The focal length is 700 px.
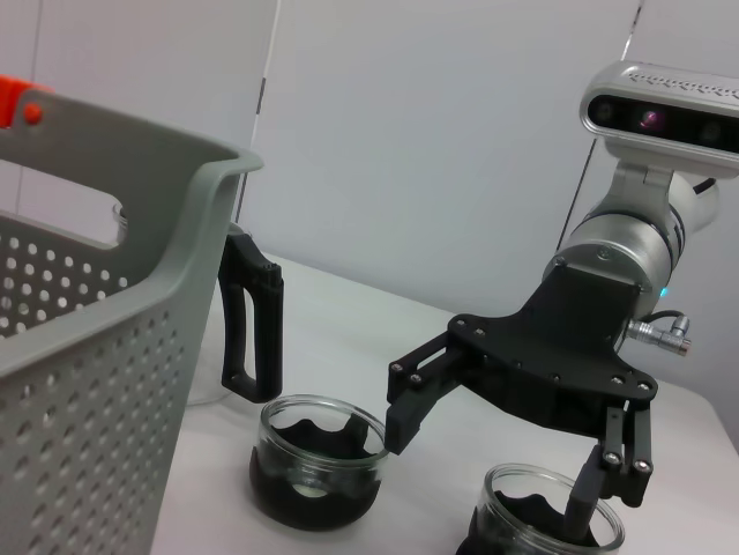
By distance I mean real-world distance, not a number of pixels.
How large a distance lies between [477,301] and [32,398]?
71.4 centimetres

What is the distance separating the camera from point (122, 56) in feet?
2.528

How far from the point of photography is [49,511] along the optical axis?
0.201 metres

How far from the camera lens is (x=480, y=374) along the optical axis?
0.338 metres

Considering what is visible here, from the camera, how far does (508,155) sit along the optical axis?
0.807 meters

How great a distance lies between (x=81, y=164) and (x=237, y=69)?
54.1 cm

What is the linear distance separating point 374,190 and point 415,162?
5.9 centimetres

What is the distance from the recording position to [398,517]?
0.418 metres

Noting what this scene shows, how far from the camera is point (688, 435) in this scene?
2.189ft

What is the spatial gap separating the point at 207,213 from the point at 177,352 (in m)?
0.063

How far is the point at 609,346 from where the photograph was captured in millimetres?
332

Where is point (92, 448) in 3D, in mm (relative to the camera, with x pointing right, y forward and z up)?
(-82, 216, -50)

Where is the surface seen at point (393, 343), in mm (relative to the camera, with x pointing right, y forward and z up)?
(31, 694, -61)

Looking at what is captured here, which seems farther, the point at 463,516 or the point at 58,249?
the point at 463,516

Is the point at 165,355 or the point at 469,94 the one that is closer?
the point at 165,355

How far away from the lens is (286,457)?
0.365 m

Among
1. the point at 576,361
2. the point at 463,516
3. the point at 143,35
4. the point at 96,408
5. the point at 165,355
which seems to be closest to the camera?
the point at 96,408

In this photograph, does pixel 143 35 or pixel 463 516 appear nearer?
pixel 463 516

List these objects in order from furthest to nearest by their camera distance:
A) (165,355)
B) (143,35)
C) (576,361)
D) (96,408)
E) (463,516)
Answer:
(143,35) → (463,516) → (576,361) → (165,355) → (96,408)

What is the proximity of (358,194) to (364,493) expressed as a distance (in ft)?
1.722

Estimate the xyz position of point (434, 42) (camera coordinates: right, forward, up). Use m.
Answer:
(0.082, 0.796, 0.270)

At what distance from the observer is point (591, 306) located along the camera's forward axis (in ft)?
1.128

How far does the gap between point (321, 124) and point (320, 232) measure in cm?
13.2
